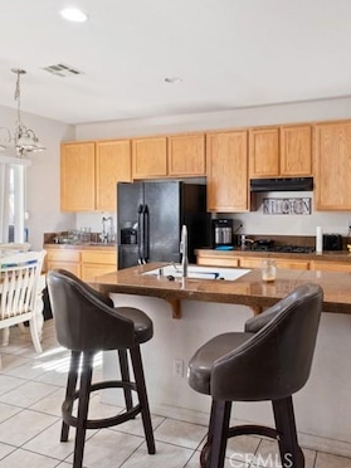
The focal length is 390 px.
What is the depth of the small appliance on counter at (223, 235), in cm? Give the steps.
Edge pixels: (223, 218), (223, 247)
Physical size ≈ 37.0 cm
Size in the image = 247 - 218 = 29 px
Distance = focal length · physical size / size in the image = 390 · 37.0 / 29 = 497.6 cm
